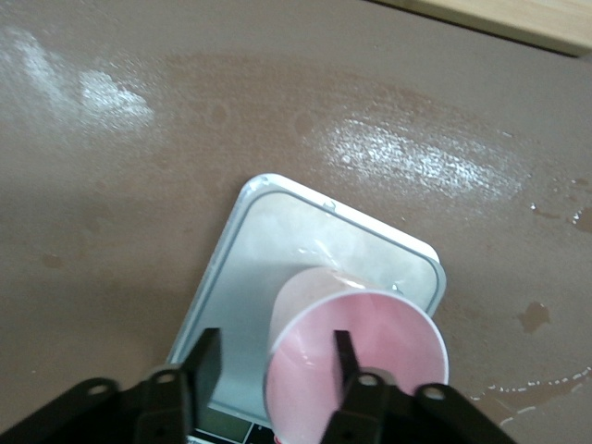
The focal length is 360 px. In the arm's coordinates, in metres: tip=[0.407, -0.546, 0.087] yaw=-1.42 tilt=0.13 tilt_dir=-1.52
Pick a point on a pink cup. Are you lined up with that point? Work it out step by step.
Pink cup: pixel (393, 335)
Spot straight below the gripper: (276, 359)
Error right in the image ~ 0.065 m
Error up in the image ~ -0.001 m
Image right, in the arm's axes = (cos(yaw), sin(yaw)) = (cos(-1.42), sin(-1.42)) = (0.150, -0.989)
Image up, in the arm's axes = (-sin(yaw), cos(yaw)) = (0.989, 0.150)
Move = error right * image right + error up * image up = 0.065 * (0.150, -0.989) + (-0.001) * (0.989, 0.150) = (0.009, -0.064) m
Goal = tip + move = (0.407, -0.546) + (0.009, -0.064) = (0.416, -0.610) m
Distance to move = sqrt(0.009**2 + (-0.064)**2) = 0.065 m
Lined up (within 0.02 m)? 0.065 >= 0.02, so no
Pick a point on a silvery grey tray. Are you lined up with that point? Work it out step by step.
Silvery grey tray: pixel (277, 231)
Spot straight below the gripper: (276, 359)
Error right in the image ~ 0.006 m
Error up in the image ~ 0.054 m
Image right, in the arm's axes = (cos(yaw), sin(yaw)) = (cos(-1.42), sin(-1.42)) = (0.150, -0.989)
Image up, in the arm's axes = (-sin(yaw), cos(yaw)) = (0.989, 0.150)
Move = error right * image right + error up * image up = 0.006 * (0.150, -0.989) + 0.054 * (0.989, 0.150) = (0.054, 0.002) m
Goal = tip + move = (0.407, -0.546) + (0.054, 0.002) = (0.461, -0.544) m
Distance to move = sqrt(0.054**2 + 0.002**2) = 0.054 m
Lined up (within 0.02 m)? 0.054 >= 0.02, so no
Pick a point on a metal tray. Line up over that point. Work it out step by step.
Metal tray: pixel (254, 277)
Spot straight below the gripper: (276, 359)
Error right in the image ~ -0.008 m
Error up in the image ~ 0.027 m
Image right, in the arm's axes = (cos(yaw), sin(yaw)) = (cos(-1.42), sin(-1.42)) = (0.150, -0.989)
Image up, in the arm's axes = (-sin(yaw), cos(yaw)) = (0.989, 0.150)
Move = error right * image right + error up * image up = -0.008 * (0.150, -0.989) + 0.027 * (0.989, 0.150) = (0.026, 0.012) m
Goal = tip + move = (0.407, -0.546) + (0.026, 0.012) = (0.433, -0.534) m
Distance to move = sqrt(0.026**2 + 0.012**2) = 0.029 m
Lined up to begin with (within 0.02 m)? 0.029 >= 0.02, so no
